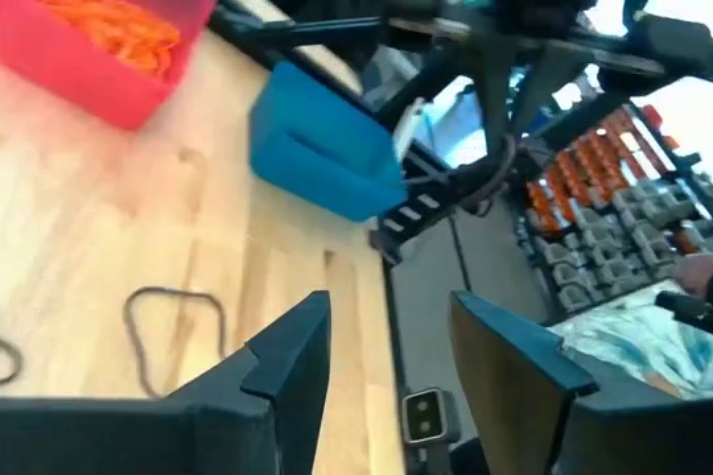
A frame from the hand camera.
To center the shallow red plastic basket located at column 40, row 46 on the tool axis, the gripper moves 9.0in to the left and 3.3in up.
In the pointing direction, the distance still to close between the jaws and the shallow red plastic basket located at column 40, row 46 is 9.0in.
